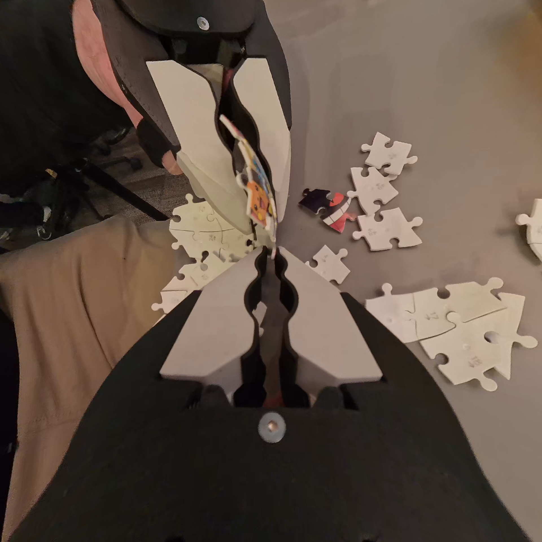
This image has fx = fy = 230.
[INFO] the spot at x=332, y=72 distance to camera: 20.5 centimeters
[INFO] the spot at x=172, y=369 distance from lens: 6.5 centimeters
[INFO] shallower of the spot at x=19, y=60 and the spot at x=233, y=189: the spot at x=233, y=189
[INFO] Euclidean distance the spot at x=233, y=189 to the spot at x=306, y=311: 7.8 centimeters
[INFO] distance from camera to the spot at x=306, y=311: 8.6 centimeters
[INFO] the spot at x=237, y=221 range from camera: 13.3 centimeters
